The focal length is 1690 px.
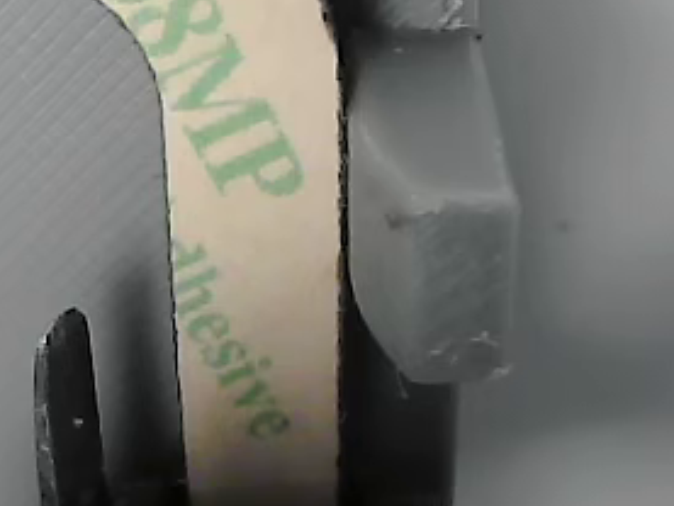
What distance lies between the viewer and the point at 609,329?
18.5 centimetres

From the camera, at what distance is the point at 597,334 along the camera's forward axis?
186 mm

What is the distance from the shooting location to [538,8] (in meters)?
0.16

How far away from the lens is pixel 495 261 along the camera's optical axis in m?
0.09

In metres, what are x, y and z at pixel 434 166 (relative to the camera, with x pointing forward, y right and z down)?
(0.094, 0.005, -0.005)

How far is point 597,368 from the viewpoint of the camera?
0.19m

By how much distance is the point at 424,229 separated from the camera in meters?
0.09

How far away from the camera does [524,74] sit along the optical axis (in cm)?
16.7

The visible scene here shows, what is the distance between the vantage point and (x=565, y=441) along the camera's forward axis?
0.636 ft

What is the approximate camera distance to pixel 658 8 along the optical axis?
16.4 centimetres

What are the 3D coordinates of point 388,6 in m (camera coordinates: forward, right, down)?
(0.108, 0.003, -0.016)

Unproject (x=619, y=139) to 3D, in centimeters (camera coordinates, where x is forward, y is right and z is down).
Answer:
(17.2, 2.9, -1.2)
